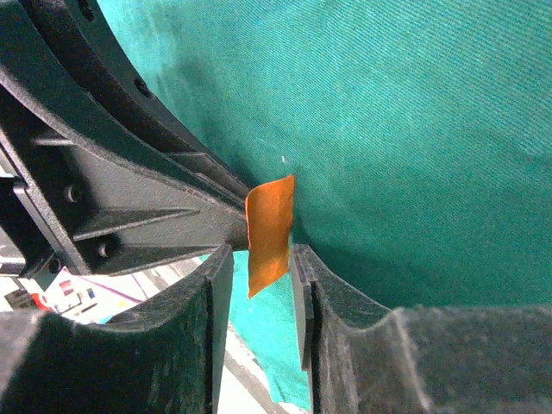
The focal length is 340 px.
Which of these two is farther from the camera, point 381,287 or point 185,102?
point 185,102

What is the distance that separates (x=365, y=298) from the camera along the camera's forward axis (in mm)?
85

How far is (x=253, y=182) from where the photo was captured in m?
0.159

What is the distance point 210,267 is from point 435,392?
0.088 metres

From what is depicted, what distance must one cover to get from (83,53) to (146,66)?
82mm

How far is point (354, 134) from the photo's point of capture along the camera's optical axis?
4.16 inches

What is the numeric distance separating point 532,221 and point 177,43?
6.19 inches

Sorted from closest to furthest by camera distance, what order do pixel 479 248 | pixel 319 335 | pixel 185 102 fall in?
pixel 319 335, pixel 479 248, pixel 185 102

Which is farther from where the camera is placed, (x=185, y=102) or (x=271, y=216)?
(x=185, y=102)

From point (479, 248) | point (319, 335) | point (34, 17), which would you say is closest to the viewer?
point (319, 335)

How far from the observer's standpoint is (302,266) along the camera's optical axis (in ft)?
0.367

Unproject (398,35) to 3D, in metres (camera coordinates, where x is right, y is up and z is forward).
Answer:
(0.030, 0.043, 0.083)

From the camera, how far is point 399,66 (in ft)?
0.282

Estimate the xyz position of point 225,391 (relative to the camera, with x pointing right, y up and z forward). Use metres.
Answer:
(-0.057, -0.200, 0.369)

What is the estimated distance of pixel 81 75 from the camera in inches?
4.83

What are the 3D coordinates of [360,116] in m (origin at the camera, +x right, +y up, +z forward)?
(0.025, 0.028, 0.101)

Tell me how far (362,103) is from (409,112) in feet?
0.048

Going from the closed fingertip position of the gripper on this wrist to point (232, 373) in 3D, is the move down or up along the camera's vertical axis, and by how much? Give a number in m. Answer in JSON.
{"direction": "down", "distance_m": 0.138}

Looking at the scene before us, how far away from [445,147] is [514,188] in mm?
18

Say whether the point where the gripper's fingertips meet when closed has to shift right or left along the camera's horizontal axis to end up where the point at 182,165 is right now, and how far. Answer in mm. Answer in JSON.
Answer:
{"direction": "left", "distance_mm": 33}

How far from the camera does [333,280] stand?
0.323 ft

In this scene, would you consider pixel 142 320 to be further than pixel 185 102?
No

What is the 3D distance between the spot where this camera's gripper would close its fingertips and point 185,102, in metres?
0.089

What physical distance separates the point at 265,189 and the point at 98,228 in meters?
0.065

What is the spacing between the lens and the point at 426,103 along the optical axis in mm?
85

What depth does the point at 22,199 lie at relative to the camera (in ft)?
0.372

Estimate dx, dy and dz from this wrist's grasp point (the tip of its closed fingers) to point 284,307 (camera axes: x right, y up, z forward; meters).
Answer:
(0.010, -0.035, 0.034)
